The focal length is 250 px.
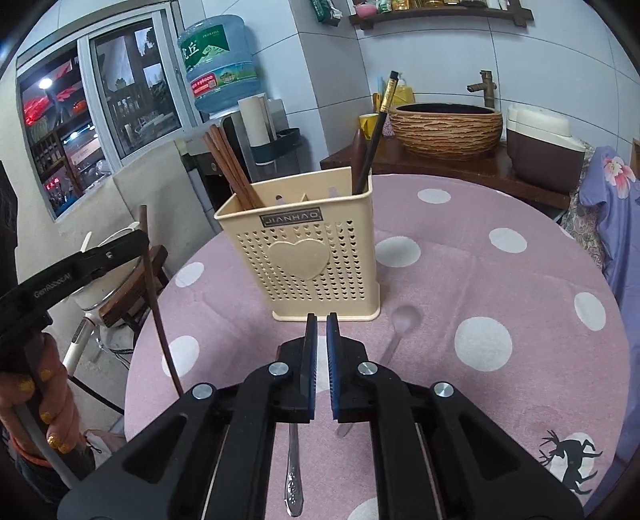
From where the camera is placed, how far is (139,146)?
29.01 inches

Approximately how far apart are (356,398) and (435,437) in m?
0.028

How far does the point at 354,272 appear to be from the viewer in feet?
0.753

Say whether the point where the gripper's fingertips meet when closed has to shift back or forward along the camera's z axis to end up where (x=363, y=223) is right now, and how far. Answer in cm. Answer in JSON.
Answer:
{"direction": "forward", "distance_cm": 6.1}

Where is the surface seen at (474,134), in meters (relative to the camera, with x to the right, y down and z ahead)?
(0.407, -0.328, 0.496)

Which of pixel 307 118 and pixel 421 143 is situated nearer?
pixel 421 143

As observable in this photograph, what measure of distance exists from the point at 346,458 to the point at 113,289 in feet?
2.008

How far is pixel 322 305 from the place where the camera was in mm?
271

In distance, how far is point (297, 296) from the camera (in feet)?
0.880

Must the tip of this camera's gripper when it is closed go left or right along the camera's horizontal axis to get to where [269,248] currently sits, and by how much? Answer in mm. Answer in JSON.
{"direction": "left", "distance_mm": 48}

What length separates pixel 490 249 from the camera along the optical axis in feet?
1.008

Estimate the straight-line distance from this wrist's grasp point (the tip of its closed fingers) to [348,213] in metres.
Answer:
0.093

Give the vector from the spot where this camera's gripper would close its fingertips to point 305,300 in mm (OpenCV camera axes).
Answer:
(-18, 10, 141)

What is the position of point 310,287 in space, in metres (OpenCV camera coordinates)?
(-0.010, 0.030, 0.253)

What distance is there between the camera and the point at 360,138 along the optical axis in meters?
0.204

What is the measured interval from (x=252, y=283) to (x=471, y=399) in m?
0.331

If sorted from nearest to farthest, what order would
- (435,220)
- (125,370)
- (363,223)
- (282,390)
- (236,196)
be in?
(282,390)
(363,223)
(236,196)
(435,220)
(125,370)

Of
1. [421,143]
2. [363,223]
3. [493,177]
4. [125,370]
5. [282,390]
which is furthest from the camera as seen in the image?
[125,370]

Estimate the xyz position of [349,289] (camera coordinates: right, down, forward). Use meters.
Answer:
(0.029, 0.031, 0.247)

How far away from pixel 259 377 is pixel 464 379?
210mm

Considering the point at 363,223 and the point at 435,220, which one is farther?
the point at 435,220

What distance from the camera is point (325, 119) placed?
782mm

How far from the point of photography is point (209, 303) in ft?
1.169

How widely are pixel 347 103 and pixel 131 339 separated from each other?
108.0 cm

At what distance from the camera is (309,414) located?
63 mm

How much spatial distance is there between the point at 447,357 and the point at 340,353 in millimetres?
184

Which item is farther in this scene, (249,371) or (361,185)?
(249,371)
